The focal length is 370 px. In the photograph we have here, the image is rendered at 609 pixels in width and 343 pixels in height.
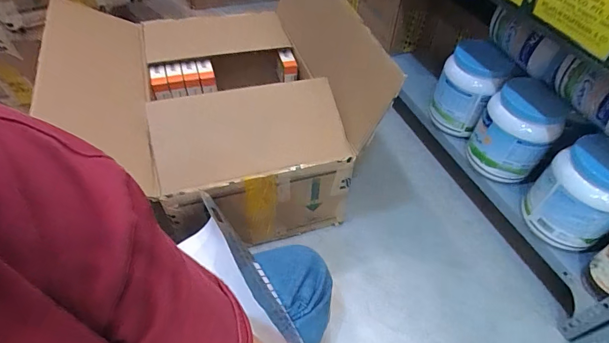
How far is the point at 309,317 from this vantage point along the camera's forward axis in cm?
53.2

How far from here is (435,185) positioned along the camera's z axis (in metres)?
0.892

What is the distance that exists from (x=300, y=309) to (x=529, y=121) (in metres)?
0.538

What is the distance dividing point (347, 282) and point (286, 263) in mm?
201

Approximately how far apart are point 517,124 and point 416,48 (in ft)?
1.703

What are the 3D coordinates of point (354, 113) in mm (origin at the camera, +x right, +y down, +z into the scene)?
(148, -171, 1073)

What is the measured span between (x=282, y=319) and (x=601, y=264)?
20.26 inches

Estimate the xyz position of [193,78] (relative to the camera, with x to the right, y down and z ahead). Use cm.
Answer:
(-23.8, -20.0, 82.7)

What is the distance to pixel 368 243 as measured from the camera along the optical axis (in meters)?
0.778

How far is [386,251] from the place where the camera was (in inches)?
30.24

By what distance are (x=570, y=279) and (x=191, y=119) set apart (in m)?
0.737

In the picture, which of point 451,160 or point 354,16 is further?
point 451,160

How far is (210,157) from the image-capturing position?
67.5 centimetres

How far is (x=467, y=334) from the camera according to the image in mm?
645

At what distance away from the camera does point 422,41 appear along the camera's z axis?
1092mm

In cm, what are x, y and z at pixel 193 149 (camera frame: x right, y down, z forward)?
(-19.7, -3.8, 67.4)

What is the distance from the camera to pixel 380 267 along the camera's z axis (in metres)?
0.738

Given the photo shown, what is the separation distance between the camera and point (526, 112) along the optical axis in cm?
67.3

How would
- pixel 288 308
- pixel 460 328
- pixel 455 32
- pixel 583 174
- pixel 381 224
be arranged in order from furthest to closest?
pixel 455 32
pixel 381 224
pixel 460 328
pixel 583 174
pixel 288 308

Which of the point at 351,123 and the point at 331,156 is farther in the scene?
the point at 351,123

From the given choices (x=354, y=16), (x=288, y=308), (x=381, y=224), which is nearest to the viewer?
(x=288, y=308)

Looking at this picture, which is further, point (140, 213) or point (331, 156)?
point (331, 156)

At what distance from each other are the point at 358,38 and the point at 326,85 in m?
0.183
